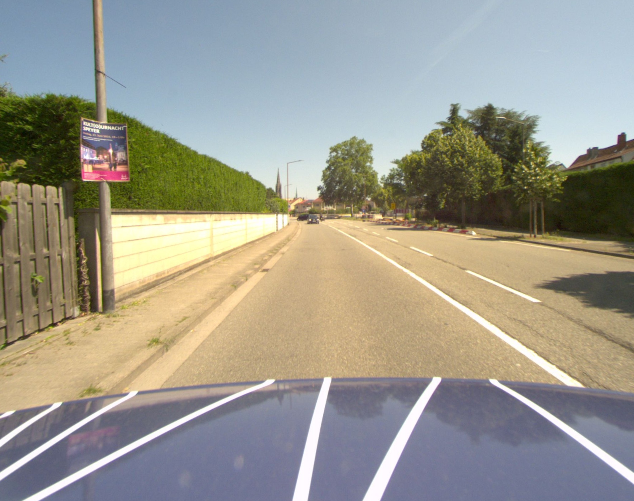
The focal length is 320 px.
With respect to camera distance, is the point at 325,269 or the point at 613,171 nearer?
the point at 325,269

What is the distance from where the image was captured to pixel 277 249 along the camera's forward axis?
576 inches

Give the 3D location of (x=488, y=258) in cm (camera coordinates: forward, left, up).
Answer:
(970, -522, -23)

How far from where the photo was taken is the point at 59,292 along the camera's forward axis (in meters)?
4.60

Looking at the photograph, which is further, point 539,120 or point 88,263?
point 539,120

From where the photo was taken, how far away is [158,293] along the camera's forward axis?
22.6ft

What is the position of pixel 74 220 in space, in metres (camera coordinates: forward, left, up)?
(4.78, 3.51, 0.46)

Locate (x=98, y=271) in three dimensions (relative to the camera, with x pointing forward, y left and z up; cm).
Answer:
(476, 309, -28)

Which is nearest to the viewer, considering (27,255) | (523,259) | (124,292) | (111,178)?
(27,255)

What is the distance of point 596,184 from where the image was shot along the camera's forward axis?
16591mm

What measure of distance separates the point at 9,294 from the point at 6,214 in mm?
920

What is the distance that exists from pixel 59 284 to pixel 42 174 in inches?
102

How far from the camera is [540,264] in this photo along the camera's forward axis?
8.41 meters

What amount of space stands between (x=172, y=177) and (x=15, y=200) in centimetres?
561

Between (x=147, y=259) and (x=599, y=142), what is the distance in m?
67.4

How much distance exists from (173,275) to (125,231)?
7.17 ft

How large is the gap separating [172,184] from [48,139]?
11.8 ft

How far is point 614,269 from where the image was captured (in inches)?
295

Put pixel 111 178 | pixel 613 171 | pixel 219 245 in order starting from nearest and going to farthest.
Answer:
pixel 111 178 → pixel 219 245 → pixel 613 171

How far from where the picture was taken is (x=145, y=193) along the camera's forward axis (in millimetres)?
7935

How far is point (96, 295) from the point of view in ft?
15.8

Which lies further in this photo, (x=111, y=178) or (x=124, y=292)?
(x=124, y=292)

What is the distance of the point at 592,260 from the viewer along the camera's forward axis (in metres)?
8.74
